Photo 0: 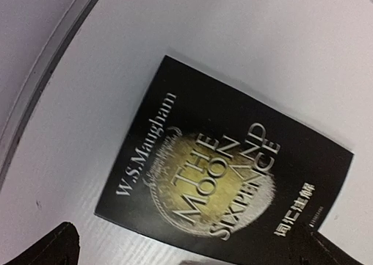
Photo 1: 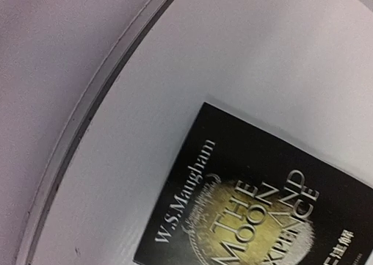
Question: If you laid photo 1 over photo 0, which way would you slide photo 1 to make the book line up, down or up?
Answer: up

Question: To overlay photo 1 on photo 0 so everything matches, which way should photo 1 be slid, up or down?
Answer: up

